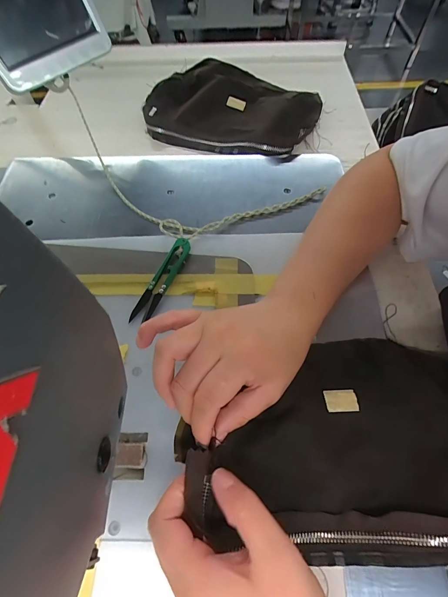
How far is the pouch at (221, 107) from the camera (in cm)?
49.0
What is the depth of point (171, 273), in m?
0.321
